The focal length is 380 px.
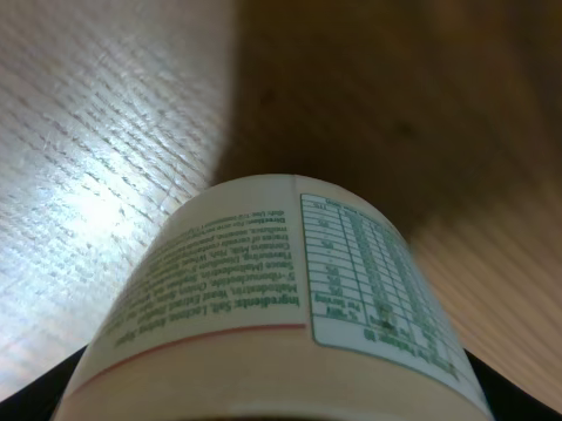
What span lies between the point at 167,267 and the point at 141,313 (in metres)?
0.011

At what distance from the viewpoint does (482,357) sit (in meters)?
0.147

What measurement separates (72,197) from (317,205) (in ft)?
0.247

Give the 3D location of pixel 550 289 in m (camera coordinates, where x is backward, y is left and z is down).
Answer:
(-0.131, -0.090, 0.026)

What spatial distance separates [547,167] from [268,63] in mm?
83

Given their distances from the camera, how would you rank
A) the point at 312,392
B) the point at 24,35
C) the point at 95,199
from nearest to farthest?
the point at 312,392, the point at 24,35, the point at 95,199

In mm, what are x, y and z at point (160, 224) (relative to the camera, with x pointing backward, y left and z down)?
(-115, 37, 4)

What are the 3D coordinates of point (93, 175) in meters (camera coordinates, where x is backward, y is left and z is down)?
(-0.107, 0.054, -0.010)

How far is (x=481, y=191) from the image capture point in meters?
0.113

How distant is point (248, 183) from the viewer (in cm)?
9.0

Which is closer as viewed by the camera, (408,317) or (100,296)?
(408,317)

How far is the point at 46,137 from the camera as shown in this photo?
0.101 metres

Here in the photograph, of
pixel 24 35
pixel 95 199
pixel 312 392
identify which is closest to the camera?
pixel 312 392

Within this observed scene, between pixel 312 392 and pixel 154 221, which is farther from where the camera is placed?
pixel 154 221

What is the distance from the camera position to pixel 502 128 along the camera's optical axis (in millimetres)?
104

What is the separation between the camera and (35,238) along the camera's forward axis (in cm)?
11.6

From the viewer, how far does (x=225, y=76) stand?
0.311 feet

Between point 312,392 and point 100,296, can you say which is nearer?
point 312,392

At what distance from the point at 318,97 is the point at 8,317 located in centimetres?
13.2

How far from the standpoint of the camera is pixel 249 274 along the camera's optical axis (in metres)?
0.062

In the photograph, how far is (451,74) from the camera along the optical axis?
9.7 cm

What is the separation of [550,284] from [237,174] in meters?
0.110
